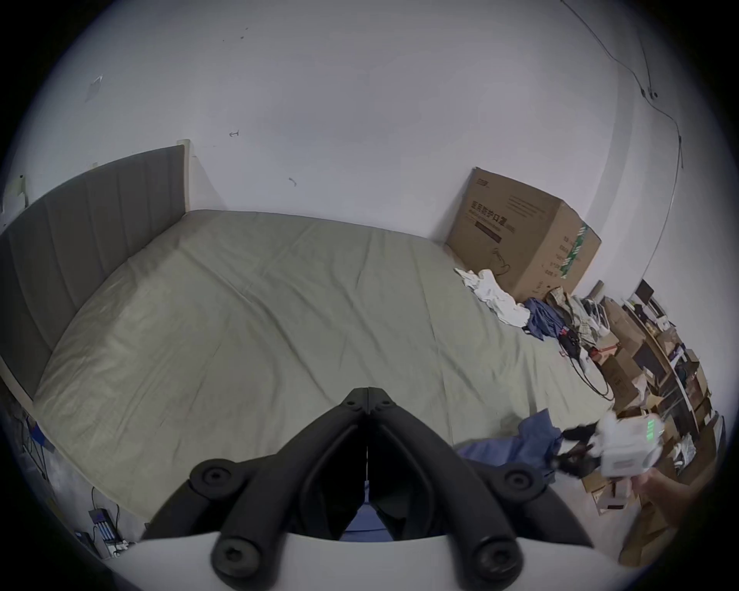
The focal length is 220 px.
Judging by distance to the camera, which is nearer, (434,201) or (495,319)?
(495,319)

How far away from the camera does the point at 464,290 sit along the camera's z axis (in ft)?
2.648

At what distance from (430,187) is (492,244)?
0.457 meters

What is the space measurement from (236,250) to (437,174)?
3.362ft

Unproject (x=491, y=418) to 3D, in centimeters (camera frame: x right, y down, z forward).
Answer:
(25.9, 26.1, 37.4)

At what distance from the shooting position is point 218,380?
306 mm

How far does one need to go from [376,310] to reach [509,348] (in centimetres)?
43.4

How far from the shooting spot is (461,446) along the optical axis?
0.315 m

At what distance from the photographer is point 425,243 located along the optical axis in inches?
44.69

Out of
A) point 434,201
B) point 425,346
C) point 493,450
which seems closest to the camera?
point 493,450

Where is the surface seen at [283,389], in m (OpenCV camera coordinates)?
(-0.149, 0.159, 0.335)

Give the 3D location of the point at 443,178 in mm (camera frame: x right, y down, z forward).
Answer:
(403, -642, 1037)

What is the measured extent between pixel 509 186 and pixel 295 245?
0.956m

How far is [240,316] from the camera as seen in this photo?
432 millimetres

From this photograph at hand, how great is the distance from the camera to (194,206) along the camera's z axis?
0.867 m

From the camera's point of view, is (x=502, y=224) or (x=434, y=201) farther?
(x=434, y=201)

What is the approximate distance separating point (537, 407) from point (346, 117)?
1294 mm

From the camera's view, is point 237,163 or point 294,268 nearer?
point 294,268

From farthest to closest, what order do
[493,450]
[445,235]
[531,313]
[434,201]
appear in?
[445,235], [434,201], [531,313], [493,450]

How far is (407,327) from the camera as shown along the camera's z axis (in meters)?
0.545

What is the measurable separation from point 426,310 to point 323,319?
0.991 feet

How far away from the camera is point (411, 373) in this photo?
431 millimetres

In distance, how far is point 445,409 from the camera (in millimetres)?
377
